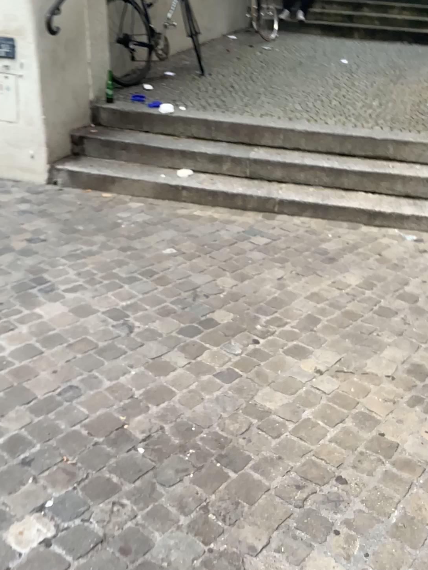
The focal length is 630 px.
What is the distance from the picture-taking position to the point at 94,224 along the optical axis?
342 cm

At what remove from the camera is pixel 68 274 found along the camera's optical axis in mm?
2848

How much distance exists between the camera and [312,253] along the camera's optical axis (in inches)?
125

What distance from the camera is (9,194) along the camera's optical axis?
3827 mm

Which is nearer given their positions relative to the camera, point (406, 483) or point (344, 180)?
point (406, 483)

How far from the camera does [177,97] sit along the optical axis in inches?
187

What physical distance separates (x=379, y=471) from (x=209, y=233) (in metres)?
1.84

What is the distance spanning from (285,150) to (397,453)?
2.63 m

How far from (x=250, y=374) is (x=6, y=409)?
2.65 ft

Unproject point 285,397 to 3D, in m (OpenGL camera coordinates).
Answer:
(0.24, -0.37, -2.09)

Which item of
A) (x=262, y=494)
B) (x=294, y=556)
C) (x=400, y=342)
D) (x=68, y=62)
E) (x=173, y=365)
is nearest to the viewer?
(x=294, y=556)

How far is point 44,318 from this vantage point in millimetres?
2484

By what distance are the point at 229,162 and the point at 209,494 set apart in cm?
277

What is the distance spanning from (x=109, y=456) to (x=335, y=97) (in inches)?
152

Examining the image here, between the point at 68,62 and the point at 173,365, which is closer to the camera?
the point at 173,365

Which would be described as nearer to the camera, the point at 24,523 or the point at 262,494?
the point at 24,523

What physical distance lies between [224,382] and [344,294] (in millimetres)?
869

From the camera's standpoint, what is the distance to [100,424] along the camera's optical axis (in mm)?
1925

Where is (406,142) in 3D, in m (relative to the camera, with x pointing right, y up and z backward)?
(1.22, 0.91, -3.92)

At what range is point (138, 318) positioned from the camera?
2519mm

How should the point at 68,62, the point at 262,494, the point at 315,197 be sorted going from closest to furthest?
the point at 262,494
the point at 315,197
the point at 68,62

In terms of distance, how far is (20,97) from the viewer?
3908 mm

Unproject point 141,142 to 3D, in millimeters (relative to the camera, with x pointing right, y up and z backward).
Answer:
(-489, 967, -4218)
